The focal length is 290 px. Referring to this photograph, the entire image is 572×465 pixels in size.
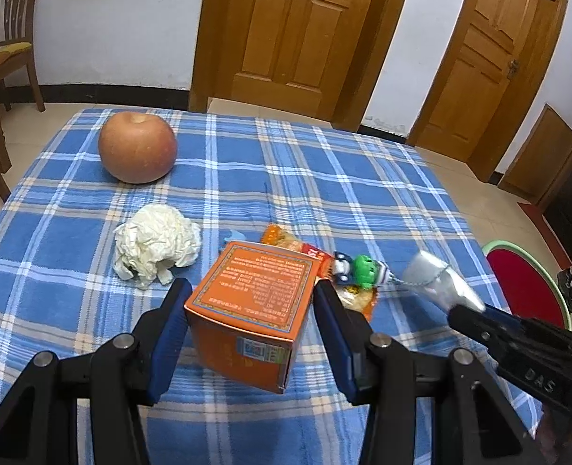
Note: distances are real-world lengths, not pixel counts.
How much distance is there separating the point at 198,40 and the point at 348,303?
1.448 metres

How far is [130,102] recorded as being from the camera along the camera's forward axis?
1347mm

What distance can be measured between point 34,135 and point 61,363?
167.0 centimetres

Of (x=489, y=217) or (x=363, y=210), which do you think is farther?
(x=489, y=217)

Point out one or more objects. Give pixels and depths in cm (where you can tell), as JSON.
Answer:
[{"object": "blue checked tablecloth", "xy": [307, 182], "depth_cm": 30.9}, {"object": "apple", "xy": [137, 154], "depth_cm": 21.4}, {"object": "crumpled white paper ball", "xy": [156, 246], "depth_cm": 17.1}, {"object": "orange snack packet", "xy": [297, 246]}, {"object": "small green toy", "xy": [363, 269], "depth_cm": 19.6}, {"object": "orange box", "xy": [255, 314], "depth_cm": 10.0}]

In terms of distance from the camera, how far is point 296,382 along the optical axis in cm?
17.0

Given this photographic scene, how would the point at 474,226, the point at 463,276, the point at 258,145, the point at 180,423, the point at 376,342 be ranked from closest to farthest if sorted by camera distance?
1. the point at 376,342
2. the point at 180,423
3. the point at 463,276
4. the point at 258,145
5. the point at 474,226

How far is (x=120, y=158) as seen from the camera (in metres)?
0.211

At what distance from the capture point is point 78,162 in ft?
0.800

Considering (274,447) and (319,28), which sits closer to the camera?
(274,447)

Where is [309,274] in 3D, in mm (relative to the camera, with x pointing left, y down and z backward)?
(-10, 17, -118)

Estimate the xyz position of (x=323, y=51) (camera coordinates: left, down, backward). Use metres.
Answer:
(-0.244, -1.037, -1.437)

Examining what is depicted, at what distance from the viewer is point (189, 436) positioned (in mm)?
129

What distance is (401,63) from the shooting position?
129.7 cm

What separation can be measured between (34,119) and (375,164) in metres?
1.813

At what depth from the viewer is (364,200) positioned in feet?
1.036

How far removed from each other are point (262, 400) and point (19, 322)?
0.175 m

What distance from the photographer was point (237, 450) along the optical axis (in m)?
0.131
